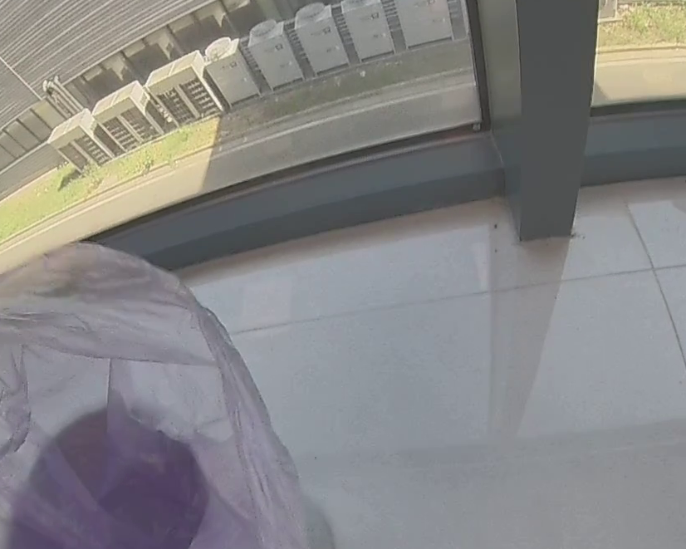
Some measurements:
| camera-to-point (330,352) distance | 51.2 centimeters. |
| point (131,172) depth from viewpoint | 64.1 centimeters. |
| distance camera to point (25,37) | 44.4 centimeters. |
| 3D dist point (385,159) to point (131,172) | 39.0 centimeters. |
